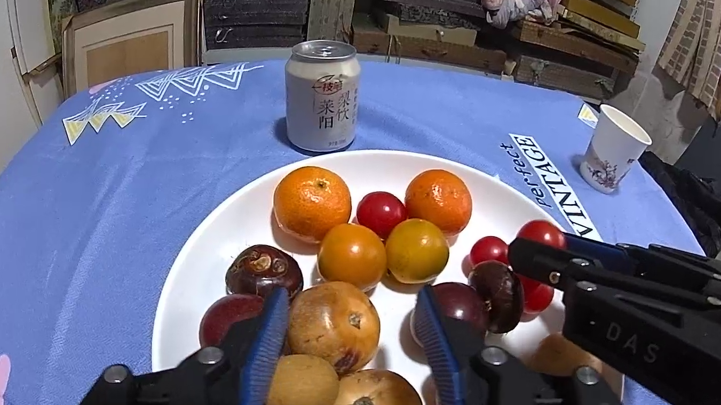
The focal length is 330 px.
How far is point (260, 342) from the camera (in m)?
0.085
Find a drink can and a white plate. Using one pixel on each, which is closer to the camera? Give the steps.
Drink can: pixel (322, 102), depth ≈ 25.5 cm
White plate: pixel (218, 245), depth ≈ 17.7 cm
Compare the depths: 17.7 < 25.5
Closer: white plate
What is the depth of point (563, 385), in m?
0.064
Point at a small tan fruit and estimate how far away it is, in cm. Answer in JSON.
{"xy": [300, 389], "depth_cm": 10.7}
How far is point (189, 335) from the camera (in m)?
0.140
